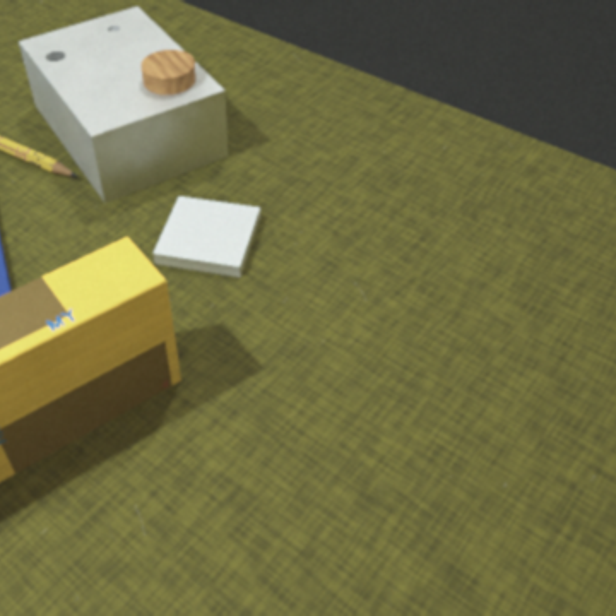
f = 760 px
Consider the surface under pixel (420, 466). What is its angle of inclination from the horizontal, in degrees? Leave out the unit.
0

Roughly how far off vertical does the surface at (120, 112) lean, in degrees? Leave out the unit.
90

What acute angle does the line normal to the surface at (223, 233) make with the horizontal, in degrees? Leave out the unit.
90

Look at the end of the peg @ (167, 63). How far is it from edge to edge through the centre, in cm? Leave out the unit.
3.8

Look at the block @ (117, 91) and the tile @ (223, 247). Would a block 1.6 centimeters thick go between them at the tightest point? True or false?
True

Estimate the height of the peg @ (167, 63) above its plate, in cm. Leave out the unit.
1.3

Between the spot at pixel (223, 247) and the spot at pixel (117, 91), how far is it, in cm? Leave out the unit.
14.0

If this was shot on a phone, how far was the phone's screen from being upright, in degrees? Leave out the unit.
48

